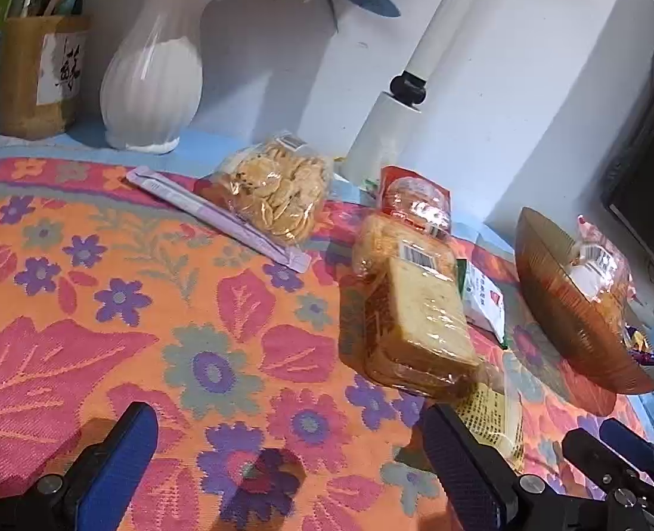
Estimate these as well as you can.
Between the point at x=296, y=257 and the point at x=28, y=385, the nearer to the camera turns out to be the point at x=28, y=385.
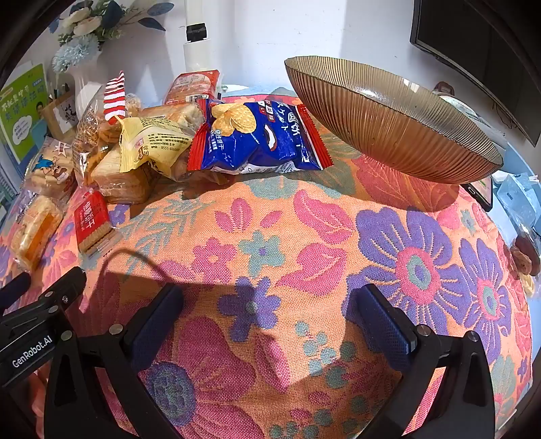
Between the point at x=268, y=141 and the point at x=290, y=333, the nearer to the camera turns out to be the point at x=290, y=333.
